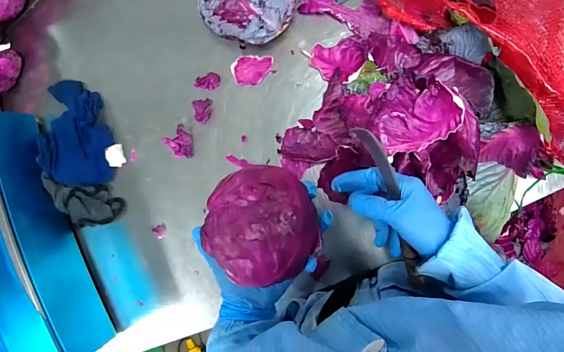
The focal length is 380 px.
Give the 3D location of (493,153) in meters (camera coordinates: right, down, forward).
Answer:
(0.298, -0.044, 0.470)

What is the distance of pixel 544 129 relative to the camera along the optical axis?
0.374 meters

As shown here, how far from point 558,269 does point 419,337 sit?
3.732ft

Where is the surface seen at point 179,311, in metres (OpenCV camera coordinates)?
(-0.177, 0.229, 0.592)

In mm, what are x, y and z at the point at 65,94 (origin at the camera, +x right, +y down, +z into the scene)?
(-395, -169, 604)

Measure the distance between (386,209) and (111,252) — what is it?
0.504m

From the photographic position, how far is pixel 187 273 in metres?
0.593

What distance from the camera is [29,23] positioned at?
0.665 meters

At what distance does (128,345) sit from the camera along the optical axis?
0.588m

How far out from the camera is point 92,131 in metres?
0.594

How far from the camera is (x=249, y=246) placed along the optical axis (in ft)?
1.089

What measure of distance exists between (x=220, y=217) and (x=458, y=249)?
22.7 centimetres

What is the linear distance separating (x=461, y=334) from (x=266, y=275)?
0.184 metres

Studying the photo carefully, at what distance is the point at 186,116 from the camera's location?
0.583 meters

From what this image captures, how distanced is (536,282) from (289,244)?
0.284 m

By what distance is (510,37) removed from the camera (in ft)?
1.269

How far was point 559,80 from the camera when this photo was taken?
0.381m

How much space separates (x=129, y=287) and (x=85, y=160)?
243 millimetres
